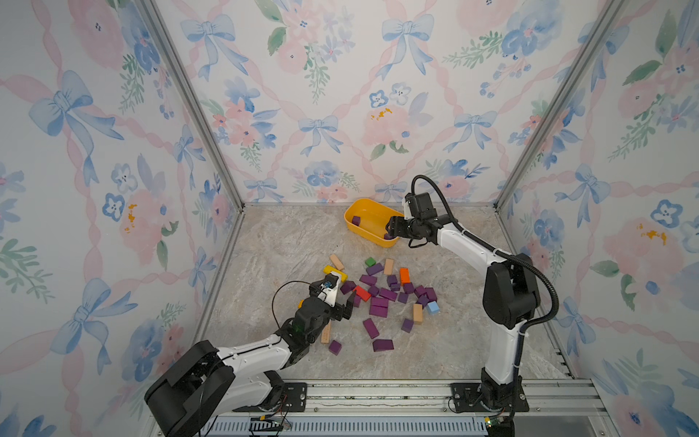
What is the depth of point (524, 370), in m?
0.80
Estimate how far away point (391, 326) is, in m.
0.89
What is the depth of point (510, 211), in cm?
119.9
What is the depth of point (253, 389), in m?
0.59
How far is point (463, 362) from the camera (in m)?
0.82
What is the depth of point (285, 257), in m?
1.05
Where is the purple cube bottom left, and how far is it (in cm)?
(335, 346), 82.5 cm
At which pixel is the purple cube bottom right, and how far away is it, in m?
(406, 326), 0.864 m
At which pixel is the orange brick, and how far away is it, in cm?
(405, 274), 99.5 cm
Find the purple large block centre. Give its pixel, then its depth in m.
(379, 306), 0.915 m
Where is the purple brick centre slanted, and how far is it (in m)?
(385, 293), 0.956 m
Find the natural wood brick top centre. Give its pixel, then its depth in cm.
(388, 266), 102.4 cm
